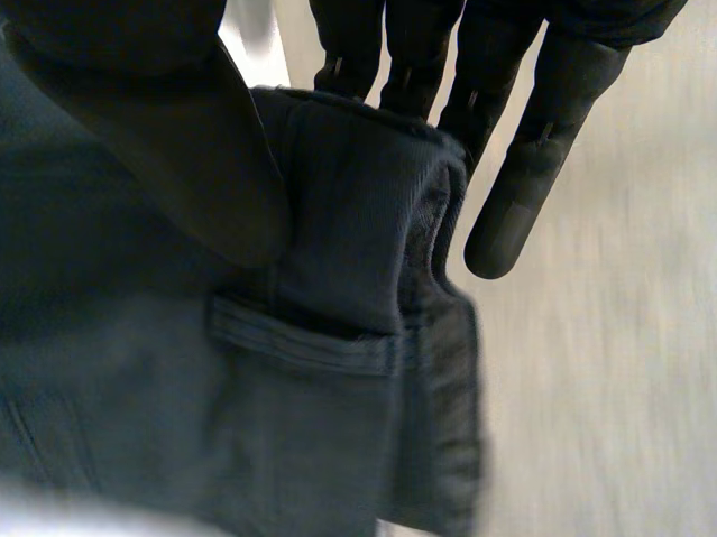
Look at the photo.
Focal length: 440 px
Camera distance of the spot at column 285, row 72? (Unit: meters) 0.75 m
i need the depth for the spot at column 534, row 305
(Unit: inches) 24 in
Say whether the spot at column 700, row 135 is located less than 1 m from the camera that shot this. Yes
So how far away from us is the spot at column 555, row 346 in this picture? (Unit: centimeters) 58 cm
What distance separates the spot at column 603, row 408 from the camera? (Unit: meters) 0.56 m
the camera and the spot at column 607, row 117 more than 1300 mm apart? No
